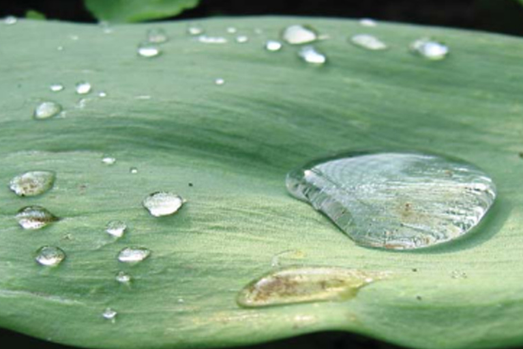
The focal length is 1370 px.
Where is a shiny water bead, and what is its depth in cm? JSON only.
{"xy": [395, 197], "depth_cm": 11.6}
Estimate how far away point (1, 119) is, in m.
0.120
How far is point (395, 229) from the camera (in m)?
0.112
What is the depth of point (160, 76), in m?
0.126
